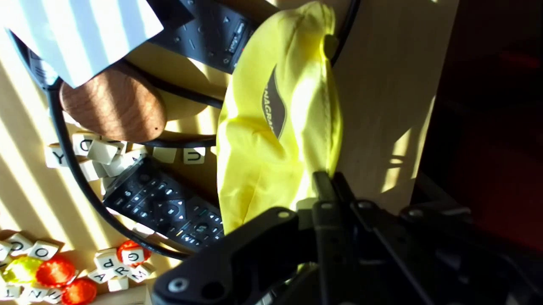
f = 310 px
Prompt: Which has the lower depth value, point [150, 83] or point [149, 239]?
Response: point [150, 83]

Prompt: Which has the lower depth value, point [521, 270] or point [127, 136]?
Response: point [521, 270]

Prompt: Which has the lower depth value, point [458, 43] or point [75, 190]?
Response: point [75, 190]

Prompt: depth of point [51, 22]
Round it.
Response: 0.18 metres

